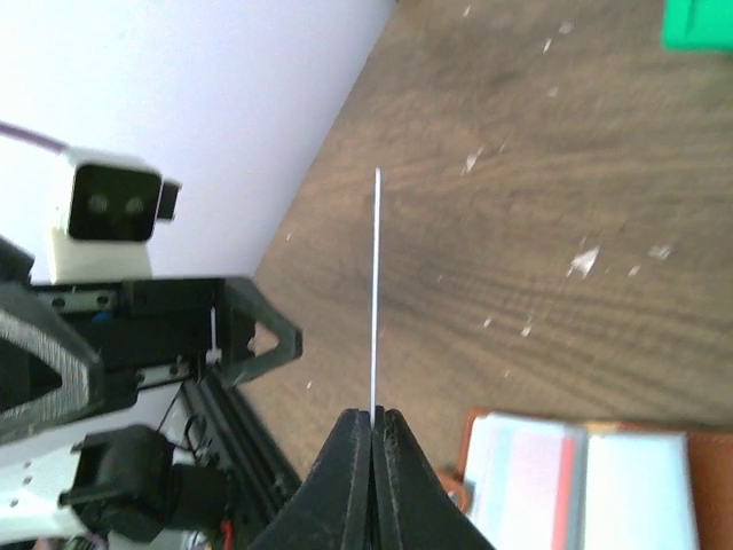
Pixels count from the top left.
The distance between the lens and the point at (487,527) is 24.9 cm.
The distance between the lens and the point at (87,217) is 22.2 cm.
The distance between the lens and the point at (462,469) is 28.3 cm.
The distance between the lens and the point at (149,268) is 25.2 cm.
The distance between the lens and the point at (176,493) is 41.6 cm.
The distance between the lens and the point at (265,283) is 64.9 cm.
